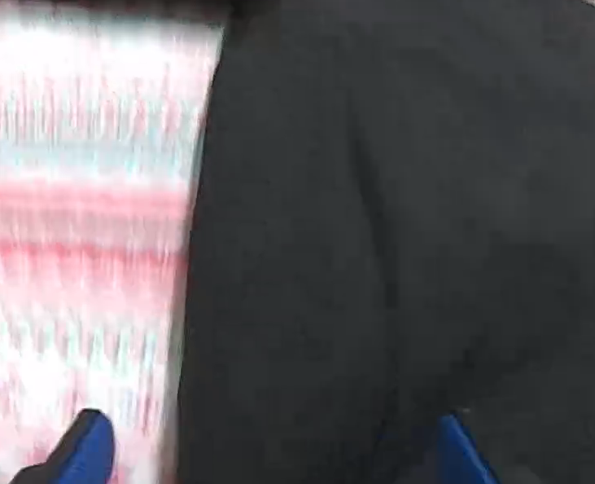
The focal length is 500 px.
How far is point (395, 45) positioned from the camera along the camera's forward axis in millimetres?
325

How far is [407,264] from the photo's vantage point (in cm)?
22.6

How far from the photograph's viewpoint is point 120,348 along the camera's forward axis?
0.189 meters

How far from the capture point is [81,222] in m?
0.223

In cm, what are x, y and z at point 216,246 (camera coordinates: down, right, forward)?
(0.2, -3.4, 21.4)

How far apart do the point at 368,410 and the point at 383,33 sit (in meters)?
0.260

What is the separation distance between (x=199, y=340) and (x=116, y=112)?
0.158m

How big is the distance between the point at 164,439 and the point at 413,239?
0.466 ft

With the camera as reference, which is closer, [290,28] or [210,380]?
[210,380]

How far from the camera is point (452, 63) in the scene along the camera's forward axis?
32.6 cm

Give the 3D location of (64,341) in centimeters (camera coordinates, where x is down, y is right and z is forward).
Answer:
(3.8, -9.5, 18.6)

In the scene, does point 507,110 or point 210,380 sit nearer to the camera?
point 210,380

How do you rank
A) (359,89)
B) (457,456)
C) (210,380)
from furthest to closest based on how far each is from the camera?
1. (359,89)
2. (210,380)
3. (457,456)

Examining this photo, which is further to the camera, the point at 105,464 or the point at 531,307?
the point at 531,307

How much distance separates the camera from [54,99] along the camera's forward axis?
27.5 cm

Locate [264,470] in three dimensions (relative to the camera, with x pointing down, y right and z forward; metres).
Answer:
(0.080, -0.011, 0.163)

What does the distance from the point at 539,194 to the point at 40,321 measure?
26.8cm

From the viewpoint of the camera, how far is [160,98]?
11.29 inches

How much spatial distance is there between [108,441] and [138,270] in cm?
10.9

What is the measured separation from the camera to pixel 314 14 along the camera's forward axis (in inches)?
13.03

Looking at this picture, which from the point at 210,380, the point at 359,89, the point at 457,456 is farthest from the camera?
the point at 359,89

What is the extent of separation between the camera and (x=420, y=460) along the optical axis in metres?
0.180

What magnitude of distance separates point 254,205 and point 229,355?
7.3 centimetres
